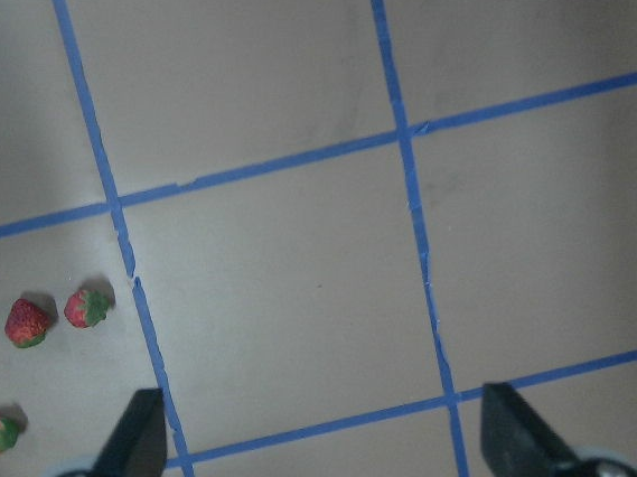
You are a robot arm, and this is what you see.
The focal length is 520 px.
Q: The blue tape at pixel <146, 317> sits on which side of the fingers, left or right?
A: Left
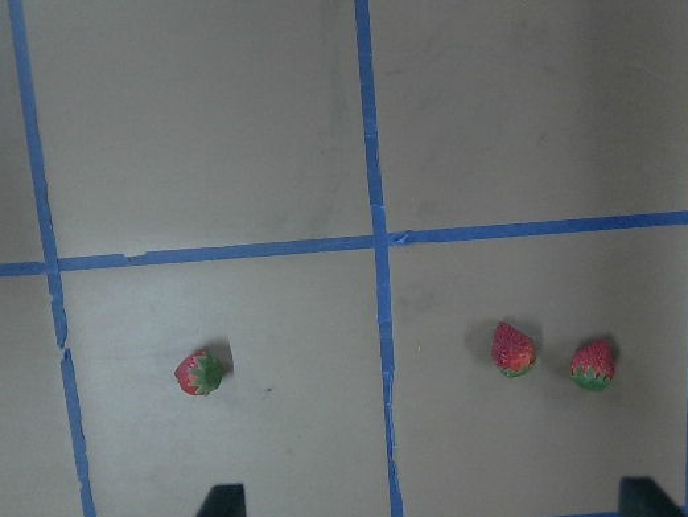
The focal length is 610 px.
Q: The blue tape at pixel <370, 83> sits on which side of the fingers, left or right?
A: Left
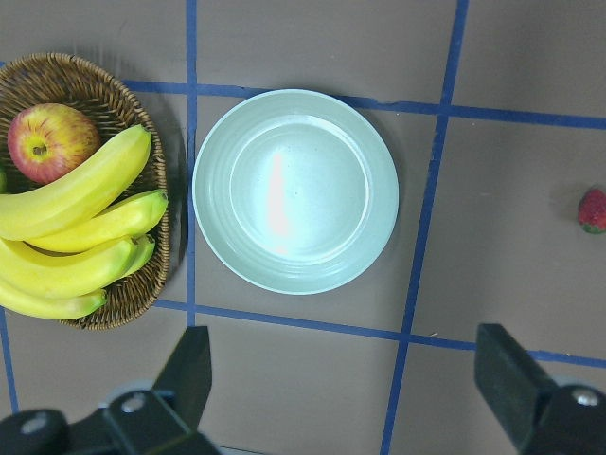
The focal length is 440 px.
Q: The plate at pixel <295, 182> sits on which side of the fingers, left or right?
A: Left
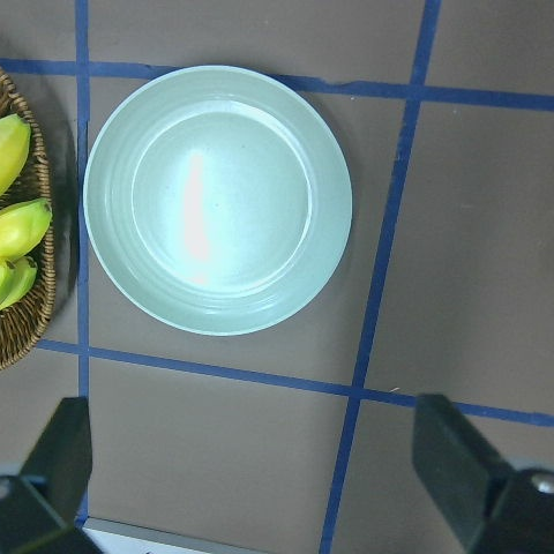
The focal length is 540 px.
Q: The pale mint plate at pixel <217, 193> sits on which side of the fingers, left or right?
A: Left
